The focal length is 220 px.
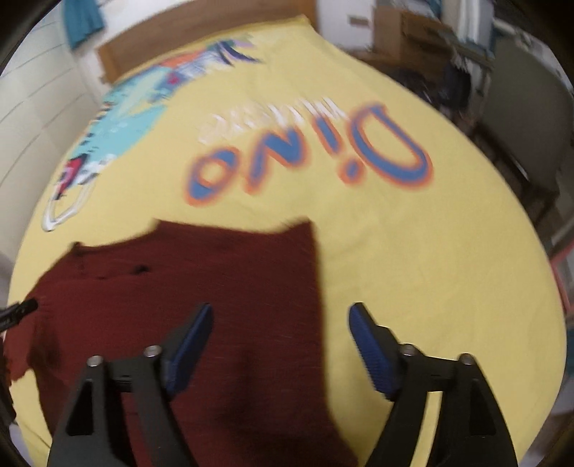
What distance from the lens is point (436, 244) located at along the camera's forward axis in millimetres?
202

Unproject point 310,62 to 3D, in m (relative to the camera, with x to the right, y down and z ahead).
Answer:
(0.093, -0.642, 0.580)

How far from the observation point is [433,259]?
0.19 m

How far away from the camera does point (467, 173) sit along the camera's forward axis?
0.838ft

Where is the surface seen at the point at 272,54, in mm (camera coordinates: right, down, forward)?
(-50, -813, 686)

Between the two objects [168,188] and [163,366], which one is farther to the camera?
[168,188]

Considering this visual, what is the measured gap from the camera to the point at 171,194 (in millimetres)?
283

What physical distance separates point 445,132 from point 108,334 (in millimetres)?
640

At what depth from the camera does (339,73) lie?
503mm

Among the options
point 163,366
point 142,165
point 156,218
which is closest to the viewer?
point 163,366

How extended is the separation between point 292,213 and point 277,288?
9.5 cm

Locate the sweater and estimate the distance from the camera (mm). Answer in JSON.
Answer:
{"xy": [201, 272], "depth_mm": 198}

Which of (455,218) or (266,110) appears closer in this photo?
(455,218)

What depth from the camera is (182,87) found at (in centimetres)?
60.6

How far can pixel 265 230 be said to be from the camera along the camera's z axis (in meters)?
0.23

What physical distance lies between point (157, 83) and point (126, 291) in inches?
41.70

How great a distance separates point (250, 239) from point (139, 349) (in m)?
0.16

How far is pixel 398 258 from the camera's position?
7.89 inches
